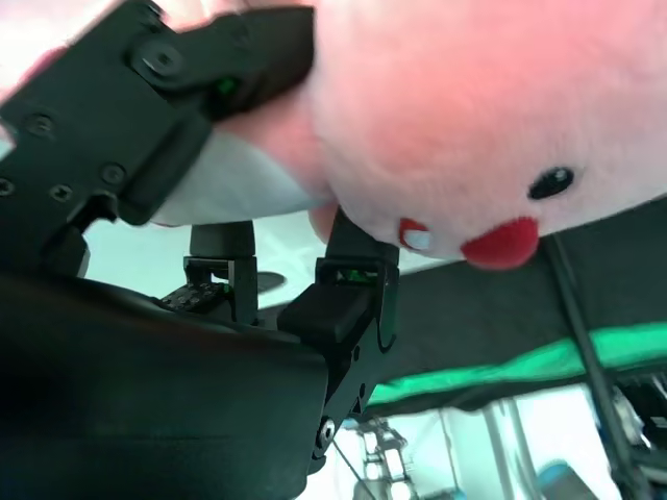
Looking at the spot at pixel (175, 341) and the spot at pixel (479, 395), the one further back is the spot at pixel (479, 395).
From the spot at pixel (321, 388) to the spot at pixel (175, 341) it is 4 centimetres.
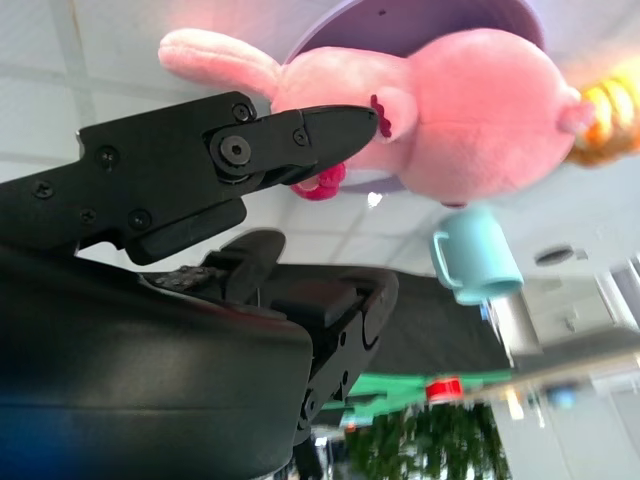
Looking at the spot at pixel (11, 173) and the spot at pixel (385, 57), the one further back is the spot at pixel (11, 173).
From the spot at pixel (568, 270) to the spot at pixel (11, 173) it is 83 centimetres.
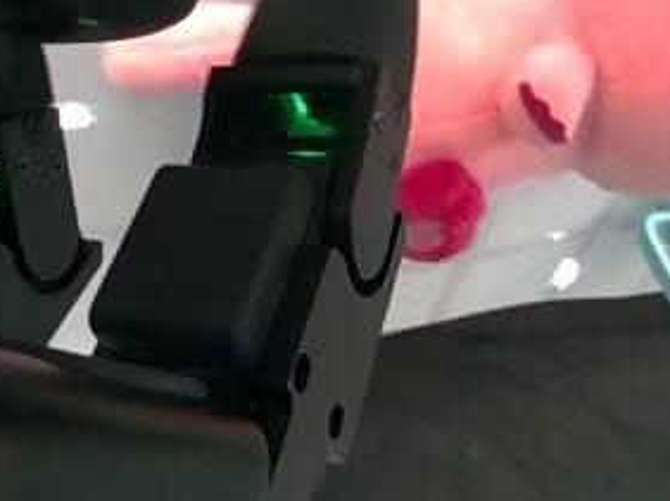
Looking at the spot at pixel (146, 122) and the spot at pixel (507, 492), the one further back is the spot at pixel (507, 492).
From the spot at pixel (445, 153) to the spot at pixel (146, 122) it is 14 centimetres.
